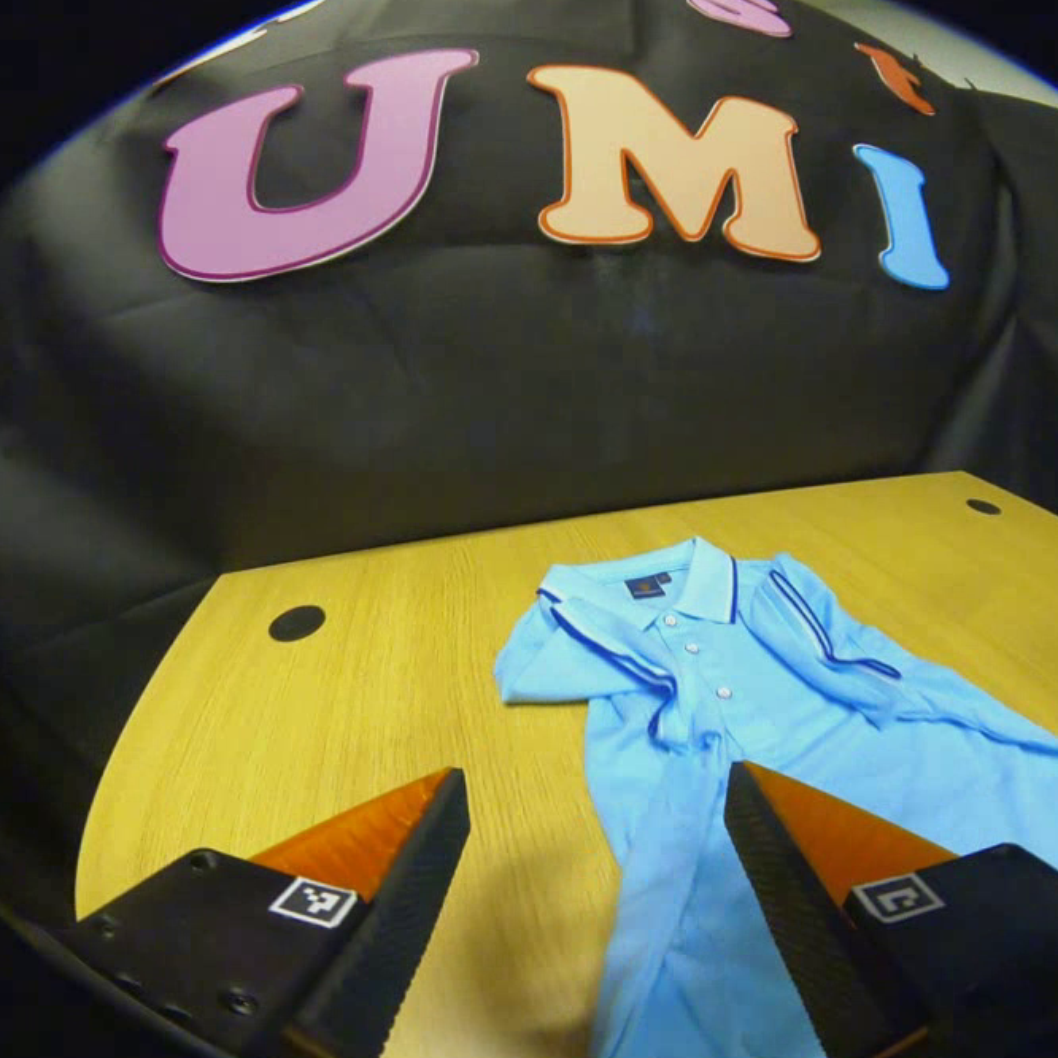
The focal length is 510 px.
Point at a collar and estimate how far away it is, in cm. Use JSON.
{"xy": [579, 582], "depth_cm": 40.7}
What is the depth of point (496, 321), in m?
0.403
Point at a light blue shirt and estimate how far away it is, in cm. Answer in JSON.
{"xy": [728, 674], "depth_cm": 30.9}
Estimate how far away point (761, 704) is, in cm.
28.3
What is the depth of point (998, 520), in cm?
49.2
